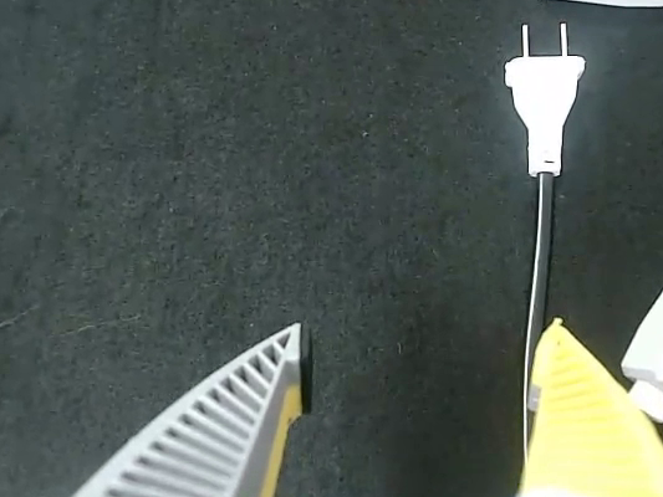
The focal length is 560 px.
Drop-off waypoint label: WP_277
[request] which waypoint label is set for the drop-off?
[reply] WP_277
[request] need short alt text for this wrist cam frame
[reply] White two-prong plug on dark surface
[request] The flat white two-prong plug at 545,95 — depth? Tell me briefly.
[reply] The depth of the flat white two-prong plug at 545,95 is 0.185 meters.
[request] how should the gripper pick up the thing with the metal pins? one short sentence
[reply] Grip it by its plastic body and avoid bending the pins.
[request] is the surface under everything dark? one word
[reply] Yes
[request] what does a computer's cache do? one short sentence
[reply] It keeps frequently used data close by so it can be accessed faster.
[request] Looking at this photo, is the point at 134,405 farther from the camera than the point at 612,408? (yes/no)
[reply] Yes
